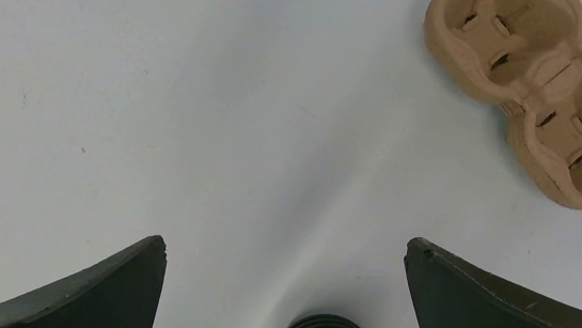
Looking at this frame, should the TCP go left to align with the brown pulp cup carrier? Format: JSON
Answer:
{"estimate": false}
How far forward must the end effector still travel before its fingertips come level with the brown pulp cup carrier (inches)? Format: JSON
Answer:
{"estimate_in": 10}
